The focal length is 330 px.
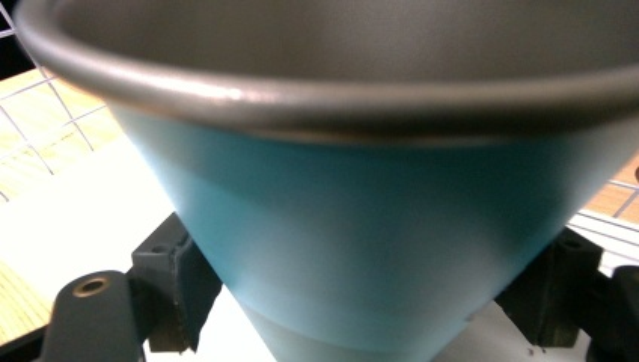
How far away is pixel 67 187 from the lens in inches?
7.95

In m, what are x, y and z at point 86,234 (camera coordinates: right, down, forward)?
(-0.124, 0.029, 0.174)

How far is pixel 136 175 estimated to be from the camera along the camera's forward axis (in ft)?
0.69

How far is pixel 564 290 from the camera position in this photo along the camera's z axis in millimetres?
68

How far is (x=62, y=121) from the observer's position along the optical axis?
0.896ft

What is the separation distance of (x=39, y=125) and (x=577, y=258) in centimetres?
35.3

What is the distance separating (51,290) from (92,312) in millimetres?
133

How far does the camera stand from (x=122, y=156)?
0.736 feet

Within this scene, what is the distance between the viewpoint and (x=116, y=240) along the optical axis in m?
0.17

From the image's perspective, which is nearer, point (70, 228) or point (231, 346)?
point (231, 346)

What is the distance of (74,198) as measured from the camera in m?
0.20

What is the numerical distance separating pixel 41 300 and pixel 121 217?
0.165ft

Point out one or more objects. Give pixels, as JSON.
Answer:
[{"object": "cup", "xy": [362, 196]}]

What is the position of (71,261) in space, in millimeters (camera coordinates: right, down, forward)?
(-123, 40, 161)

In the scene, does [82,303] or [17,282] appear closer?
[82,303]

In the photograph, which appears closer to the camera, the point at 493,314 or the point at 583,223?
the point at 493,314

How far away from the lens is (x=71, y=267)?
15.9 centimetres

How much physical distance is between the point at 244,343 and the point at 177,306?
0.07 metres
